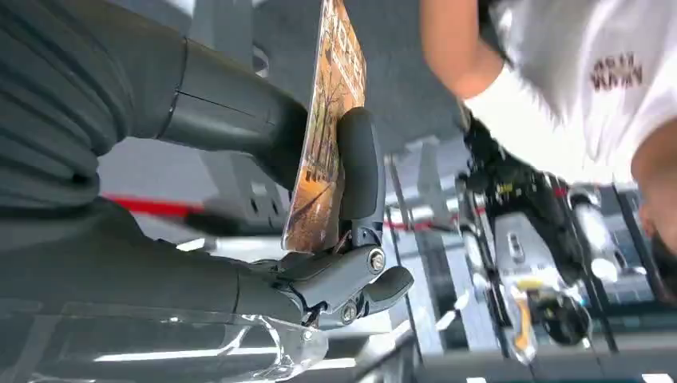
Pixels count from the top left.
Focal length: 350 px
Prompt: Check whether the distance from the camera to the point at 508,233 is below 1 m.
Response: no

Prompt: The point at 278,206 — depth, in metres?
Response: Roughly 1.03 m from the viewpoint.

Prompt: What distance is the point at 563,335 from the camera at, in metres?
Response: About 1.27 m from the camera.

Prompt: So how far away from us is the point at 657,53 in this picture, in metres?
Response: I'd say 0.64 m.

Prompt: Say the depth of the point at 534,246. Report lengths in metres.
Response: Roughly 1.31 m from the viewpoint.

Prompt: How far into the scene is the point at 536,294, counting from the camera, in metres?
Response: Its depth is about 1.32 m.

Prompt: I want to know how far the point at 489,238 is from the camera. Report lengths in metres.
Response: It's roughly 1.49 m from the lens.

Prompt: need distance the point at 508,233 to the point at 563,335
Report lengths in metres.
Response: They're about 0.41 m apart.

